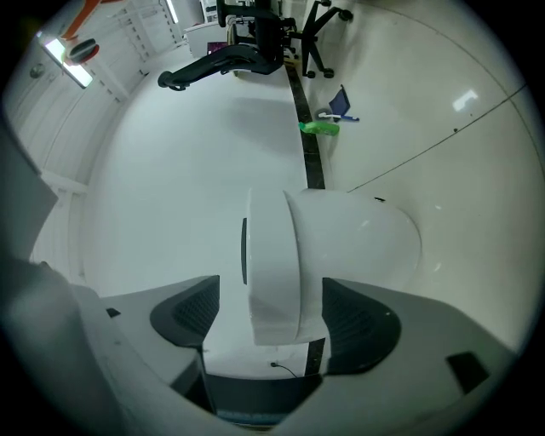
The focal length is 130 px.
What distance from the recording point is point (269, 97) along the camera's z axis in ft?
3.01

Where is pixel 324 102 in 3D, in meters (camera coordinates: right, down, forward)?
(0.366, -0.737, 0.639)

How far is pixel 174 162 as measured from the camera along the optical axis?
2.710ft

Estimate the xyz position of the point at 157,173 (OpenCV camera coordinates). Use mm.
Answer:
(-897, -340, 814)

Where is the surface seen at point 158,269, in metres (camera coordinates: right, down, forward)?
(-0.797, 0.393, 0.724)

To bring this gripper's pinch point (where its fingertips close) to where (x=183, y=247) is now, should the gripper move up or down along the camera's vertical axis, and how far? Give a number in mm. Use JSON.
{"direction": "down", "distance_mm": 159}

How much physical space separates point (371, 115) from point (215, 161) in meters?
0.91

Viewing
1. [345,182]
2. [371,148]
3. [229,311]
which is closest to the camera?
[371,148]

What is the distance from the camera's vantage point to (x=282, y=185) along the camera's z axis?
2.662ft

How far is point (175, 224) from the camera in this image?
76.8 centimetres

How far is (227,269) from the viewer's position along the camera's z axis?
0.74 m

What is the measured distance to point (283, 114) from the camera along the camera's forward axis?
890 mm

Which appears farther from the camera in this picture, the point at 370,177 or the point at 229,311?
the point at 229,311

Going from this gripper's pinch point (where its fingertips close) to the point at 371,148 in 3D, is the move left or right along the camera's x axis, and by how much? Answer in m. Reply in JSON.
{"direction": "right", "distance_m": 0.404}

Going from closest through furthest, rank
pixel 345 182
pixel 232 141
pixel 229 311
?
pixel 345 182 < pixel 229 311 < pixel 232 141

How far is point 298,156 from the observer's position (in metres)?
0.84

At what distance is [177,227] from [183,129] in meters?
0.84

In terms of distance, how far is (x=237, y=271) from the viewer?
2.429 feet

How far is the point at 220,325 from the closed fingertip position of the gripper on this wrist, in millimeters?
958

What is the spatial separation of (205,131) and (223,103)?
35.5cm

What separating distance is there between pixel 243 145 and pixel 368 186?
80.7 centimetres

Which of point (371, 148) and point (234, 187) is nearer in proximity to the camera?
point (371, 148)

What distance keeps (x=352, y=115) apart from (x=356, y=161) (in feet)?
0.73

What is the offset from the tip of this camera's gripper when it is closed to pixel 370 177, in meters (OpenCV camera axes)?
(0.407, -0.203, 0.314)

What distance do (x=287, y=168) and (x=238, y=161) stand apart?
0.34m

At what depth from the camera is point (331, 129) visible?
559 mm

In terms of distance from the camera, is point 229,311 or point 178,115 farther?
point 178,115
